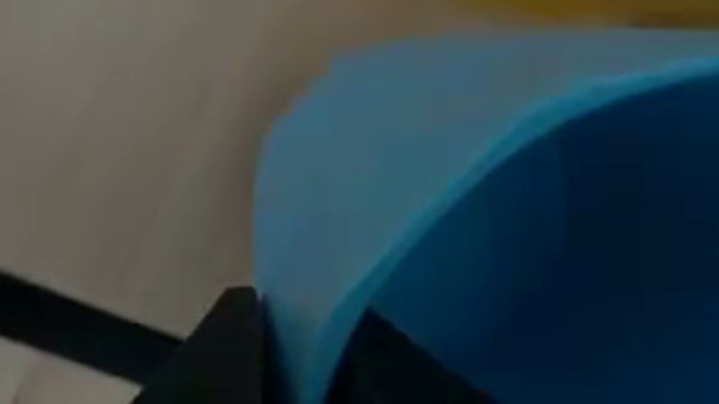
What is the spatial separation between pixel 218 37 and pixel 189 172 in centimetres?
3.2

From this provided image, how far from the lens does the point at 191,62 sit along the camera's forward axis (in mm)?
181

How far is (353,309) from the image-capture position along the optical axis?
7.9cm

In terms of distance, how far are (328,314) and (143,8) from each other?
117mm

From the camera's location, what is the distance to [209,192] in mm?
188

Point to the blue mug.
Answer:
[605, 307]

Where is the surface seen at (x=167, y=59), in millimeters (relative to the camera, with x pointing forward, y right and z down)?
(178, -44, -33)

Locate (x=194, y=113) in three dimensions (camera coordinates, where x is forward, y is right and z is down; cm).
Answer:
(18.3, -3.9, -2.1)

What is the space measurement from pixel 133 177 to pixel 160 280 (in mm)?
26

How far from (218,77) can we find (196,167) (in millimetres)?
22

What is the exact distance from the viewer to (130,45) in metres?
0.173

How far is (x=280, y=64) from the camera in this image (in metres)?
0.193

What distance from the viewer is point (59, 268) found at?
171 mm

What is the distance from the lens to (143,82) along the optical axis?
175mm

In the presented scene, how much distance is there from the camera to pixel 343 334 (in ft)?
0.263
